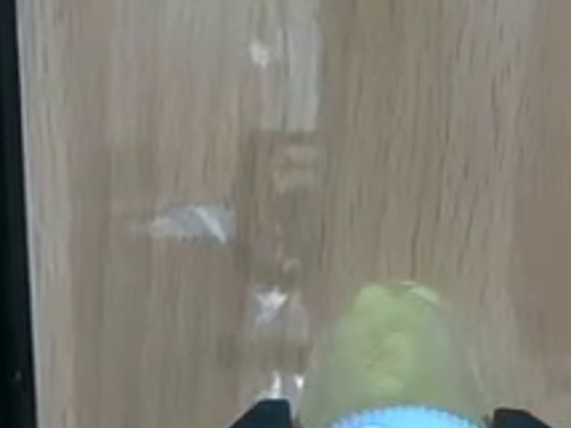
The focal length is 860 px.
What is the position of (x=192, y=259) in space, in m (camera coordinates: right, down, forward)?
(-0.018, 0.009, 0.166)

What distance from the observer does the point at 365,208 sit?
15.7 centimetres

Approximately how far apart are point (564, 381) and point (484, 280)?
0.024m

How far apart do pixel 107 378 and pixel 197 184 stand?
0.149ft

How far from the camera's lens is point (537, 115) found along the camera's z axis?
14.8cm

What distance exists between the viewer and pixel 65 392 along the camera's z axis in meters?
0.178

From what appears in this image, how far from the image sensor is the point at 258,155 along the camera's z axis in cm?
15.9

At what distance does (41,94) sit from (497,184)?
0.282 feet

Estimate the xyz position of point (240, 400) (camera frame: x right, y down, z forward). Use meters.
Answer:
(-0.009, 0.037, 0.170)

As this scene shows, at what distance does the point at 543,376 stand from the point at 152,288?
0.076 metres

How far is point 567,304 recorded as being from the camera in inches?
6.00

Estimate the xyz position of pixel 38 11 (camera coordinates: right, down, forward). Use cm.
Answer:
(-4.5, -3.6, 16.3)

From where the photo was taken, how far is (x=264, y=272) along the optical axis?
163 millimetres

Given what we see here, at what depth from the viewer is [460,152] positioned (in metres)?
0.152

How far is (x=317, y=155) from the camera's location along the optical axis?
6.17 inches

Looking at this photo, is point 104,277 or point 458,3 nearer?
point 458,3

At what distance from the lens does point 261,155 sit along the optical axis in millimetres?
159
